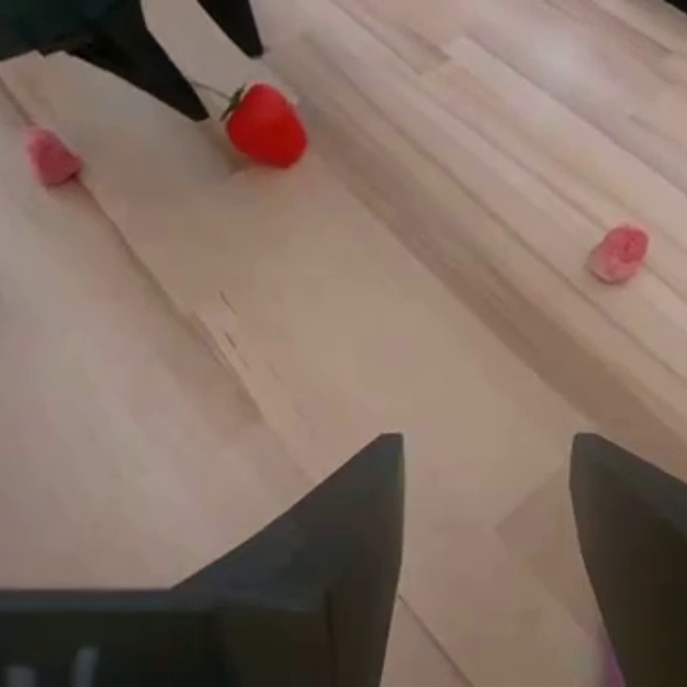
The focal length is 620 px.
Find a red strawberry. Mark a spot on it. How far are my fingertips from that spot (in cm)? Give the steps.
Where the fingertips would meet: pixel (498, 452), depth ≈ 10.9 cm
Red strawberry: pixel (266, 134), depth ≈ 34.2 cm
Forward = object depth − fingertip depth = 34.2 − 10.9 = 23.3 cm
Right of the fingertips ≈ -10.5 cm
Down from the fingertips ≈ -13.6 cm
Straight-line distance = √(forward² + right² + down²) = √(23.3² + (-10.5)² + (-13.6)²) = 28.9 cm
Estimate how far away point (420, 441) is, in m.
0.281
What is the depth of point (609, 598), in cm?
8.9
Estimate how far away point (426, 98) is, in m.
0.385
